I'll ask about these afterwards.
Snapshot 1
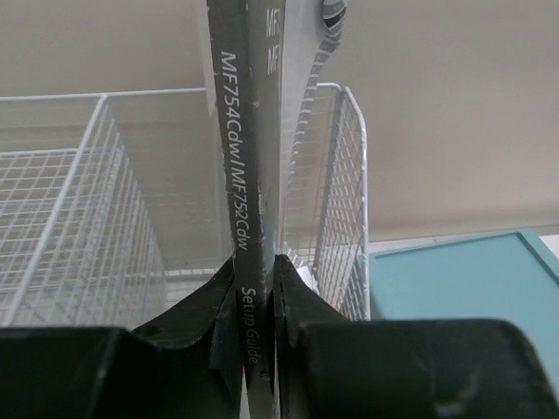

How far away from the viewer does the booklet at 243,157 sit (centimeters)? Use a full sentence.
From the viewpoint of this photo, the booklet at 243,157 is 7.9 cm away.
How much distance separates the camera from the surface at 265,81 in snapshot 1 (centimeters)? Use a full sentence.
The depth at the surface at 265,81 in snapshot 1 is 7.9 cm.
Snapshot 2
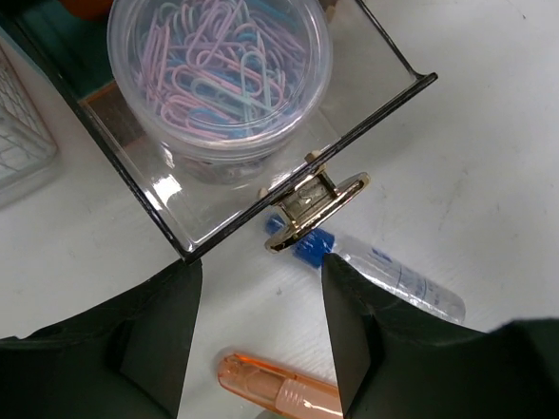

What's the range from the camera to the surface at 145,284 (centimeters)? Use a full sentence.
The camera is separated from the surface at 145,284 by 10.7 cm.
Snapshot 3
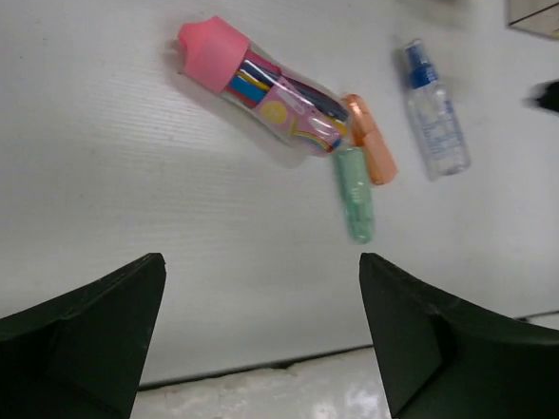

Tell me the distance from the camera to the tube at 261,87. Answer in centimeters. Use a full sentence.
From the lens, the tube at 261,87 is about 25.2 cm away.
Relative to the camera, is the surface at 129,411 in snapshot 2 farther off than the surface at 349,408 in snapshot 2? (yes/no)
No.
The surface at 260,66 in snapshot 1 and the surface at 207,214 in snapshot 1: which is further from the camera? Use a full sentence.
Of the surface at 260,66 in snapshot 1 and the surface at 207,214 in snapshot 1, the more remote from the camera is the surface at 207,214 in snapshot 1.
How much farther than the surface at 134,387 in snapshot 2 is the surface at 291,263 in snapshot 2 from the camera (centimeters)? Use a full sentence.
The front-to-back separation from the surface at 134,387 in snapshot 2 back to the surface at 291,263 in snapshot 2 is 15.3 cm.
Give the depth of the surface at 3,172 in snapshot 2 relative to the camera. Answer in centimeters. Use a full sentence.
The depth of the surface at 3,172 in snapshot 2 is 20.5 cm.
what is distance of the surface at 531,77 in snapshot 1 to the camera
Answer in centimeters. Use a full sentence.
The camera sees the surface at 531,77 in snapshot 1 at a depth of 36.1 cm.
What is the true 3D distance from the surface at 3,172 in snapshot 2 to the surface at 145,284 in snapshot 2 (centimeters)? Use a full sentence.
The 3D distance between the surface at 3,172 in snapshot 2 and the surface at 145,284 in snapshot 2 comes to 15.8 cm.
